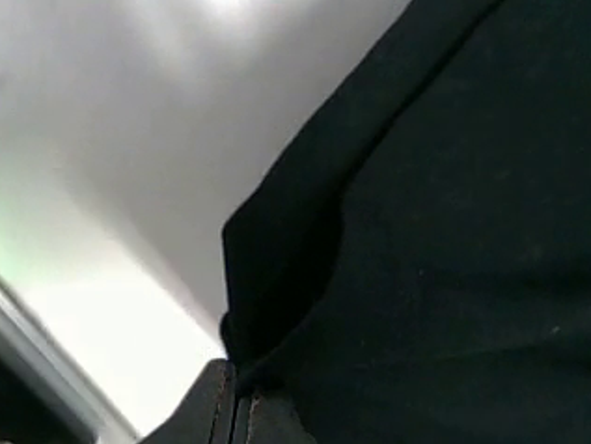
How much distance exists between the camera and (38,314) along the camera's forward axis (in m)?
0.254

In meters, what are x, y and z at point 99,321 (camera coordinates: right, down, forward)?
(-0.070, 0.035, 0.256)

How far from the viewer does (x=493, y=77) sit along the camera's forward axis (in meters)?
0.200

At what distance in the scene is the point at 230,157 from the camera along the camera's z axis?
0.227 metres

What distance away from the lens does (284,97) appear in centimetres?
21.8

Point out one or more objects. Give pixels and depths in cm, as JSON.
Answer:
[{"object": "cloth", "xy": [582, 215], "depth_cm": 22.2}]

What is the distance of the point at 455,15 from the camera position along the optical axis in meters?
0.191

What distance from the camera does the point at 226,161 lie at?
0.747 feet

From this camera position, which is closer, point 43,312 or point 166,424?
point 166,424

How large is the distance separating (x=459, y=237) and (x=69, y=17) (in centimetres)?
12.7

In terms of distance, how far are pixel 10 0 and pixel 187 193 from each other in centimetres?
7.4

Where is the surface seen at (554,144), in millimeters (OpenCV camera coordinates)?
(73, -21, 211)

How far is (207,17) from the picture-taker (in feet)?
0.677

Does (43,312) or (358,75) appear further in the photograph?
(43,312)

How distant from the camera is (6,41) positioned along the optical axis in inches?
8.13

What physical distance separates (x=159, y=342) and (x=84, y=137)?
0.081 metres

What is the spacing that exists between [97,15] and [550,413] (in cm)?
19.4
